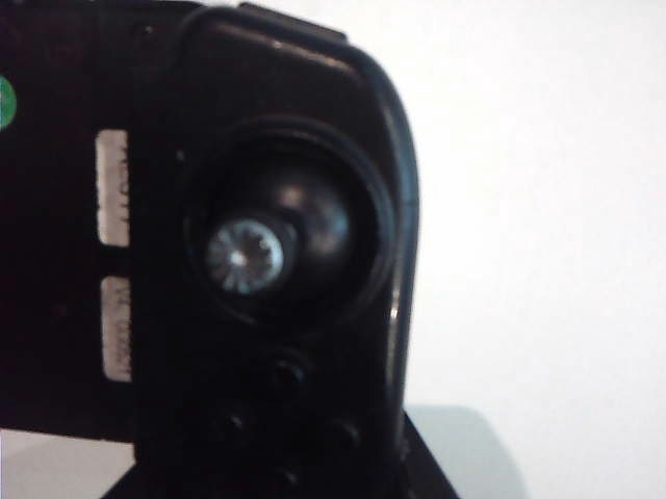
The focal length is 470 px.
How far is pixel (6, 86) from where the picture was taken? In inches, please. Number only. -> 3.3
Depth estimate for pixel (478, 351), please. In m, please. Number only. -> 0.115
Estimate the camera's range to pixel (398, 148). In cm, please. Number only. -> 7.3
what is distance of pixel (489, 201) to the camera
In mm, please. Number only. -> 106
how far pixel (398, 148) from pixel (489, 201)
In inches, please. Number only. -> 1.6
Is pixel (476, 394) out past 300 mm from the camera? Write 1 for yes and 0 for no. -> 0
